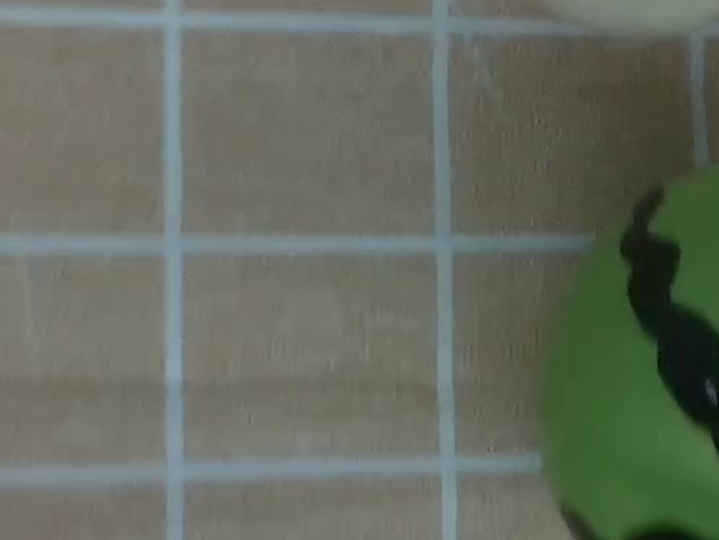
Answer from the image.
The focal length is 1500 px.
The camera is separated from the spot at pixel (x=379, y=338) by 0.265 meters.
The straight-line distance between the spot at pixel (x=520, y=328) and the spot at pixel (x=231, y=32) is 0.074 meters.
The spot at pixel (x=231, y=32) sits 0.268 meters from the camera.
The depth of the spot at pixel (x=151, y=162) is 0.264 meters.
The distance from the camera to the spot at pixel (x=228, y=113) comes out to 0.267 meters.
